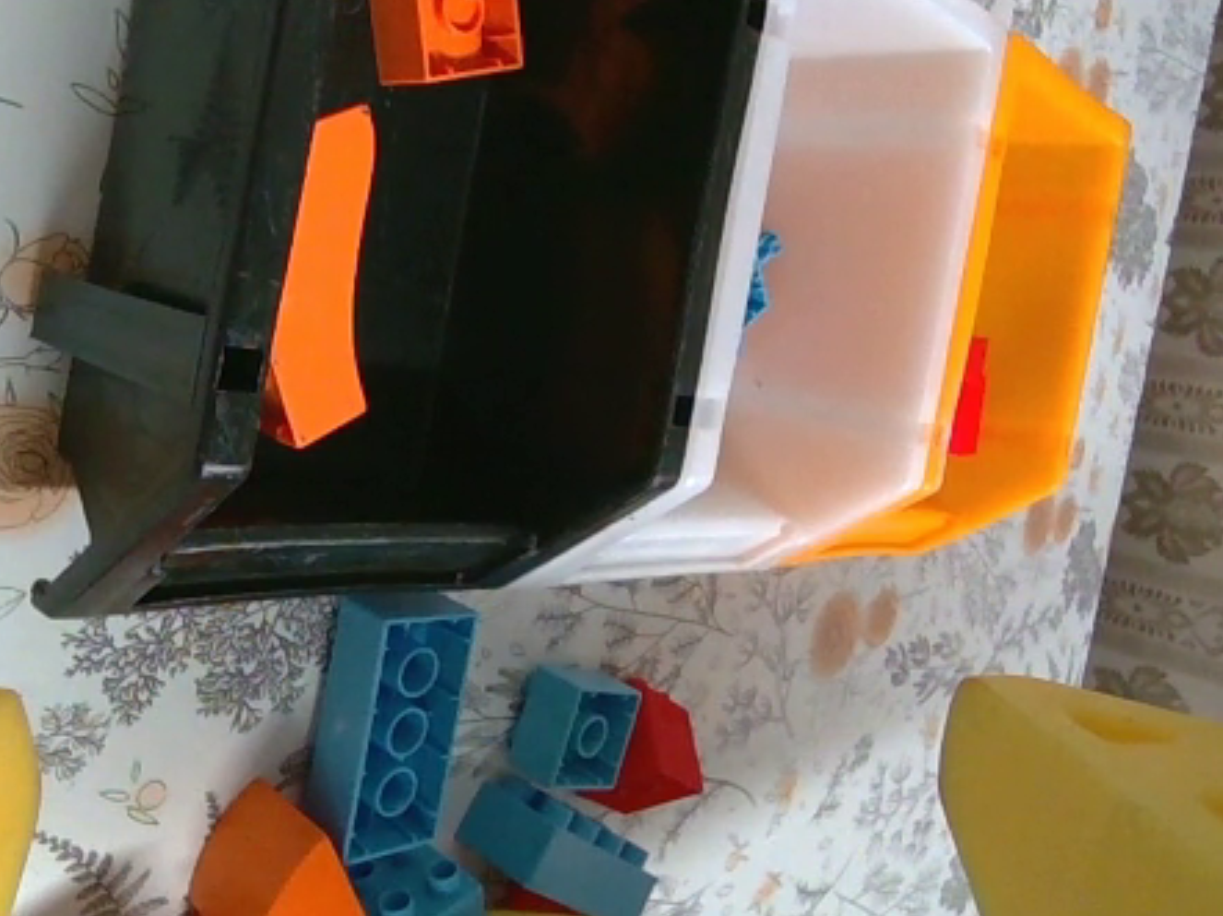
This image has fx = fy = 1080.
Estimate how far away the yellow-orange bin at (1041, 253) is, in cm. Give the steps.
Real span ≈ 18.1 cm
Edges: (909, 554), (1102, 104)
Span in pixels = √((1102 − 909)² + (554 − 104)²) = 490 px
Distance = focal length × real span ÷ span in pixels = 1080 × 18.1 ÷ 490 = 39.9 cm
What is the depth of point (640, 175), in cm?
24.8
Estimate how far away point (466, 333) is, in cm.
28.3
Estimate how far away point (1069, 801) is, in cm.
7.5
